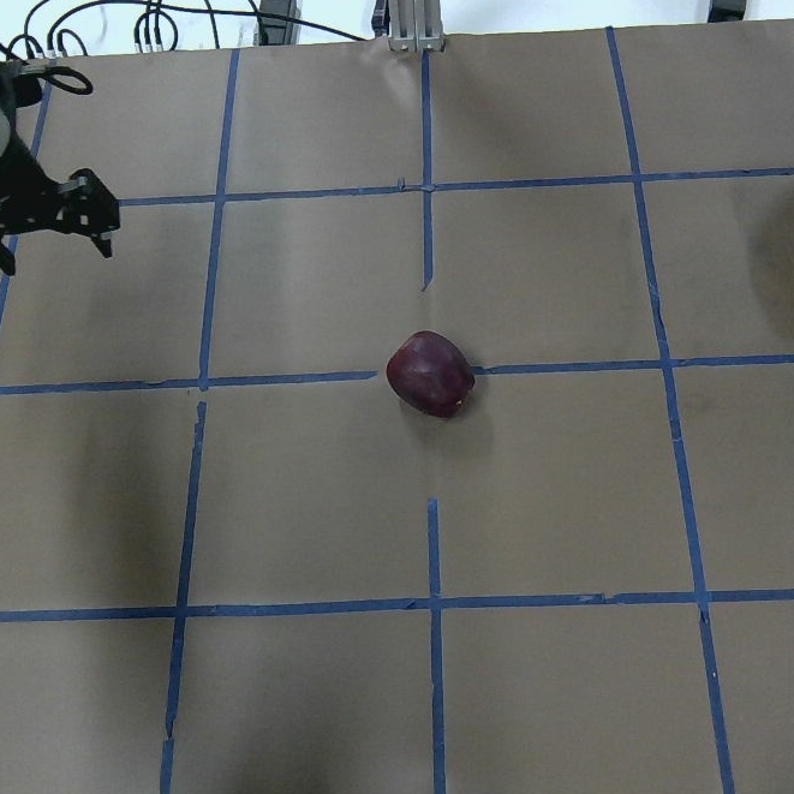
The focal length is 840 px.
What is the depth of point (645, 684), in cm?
74.7
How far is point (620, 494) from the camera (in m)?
0.824
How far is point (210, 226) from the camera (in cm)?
98.0
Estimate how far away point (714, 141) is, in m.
0.988
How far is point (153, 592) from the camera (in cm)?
80.4
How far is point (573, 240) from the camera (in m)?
0.941
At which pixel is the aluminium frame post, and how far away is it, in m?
(415, 18), 1.022 m
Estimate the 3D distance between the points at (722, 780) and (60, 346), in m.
0.781
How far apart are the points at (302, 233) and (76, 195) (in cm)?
30.0
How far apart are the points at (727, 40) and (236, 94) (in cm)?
61.8
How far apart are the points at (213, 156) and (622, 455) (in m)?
0.601
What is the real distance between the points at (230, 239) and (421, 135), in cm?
26.2
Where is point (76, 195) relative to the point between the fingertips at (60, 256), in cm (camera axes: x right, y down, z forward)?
4.9, -3.9, -8.5
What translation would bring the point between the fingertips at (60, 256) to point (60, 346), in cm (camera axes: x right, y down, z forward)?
-5.4, 7.9, 12.9
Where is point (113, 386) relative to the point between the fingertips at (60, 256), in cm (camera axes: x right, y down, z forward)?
1.2, 12.3, 10.7
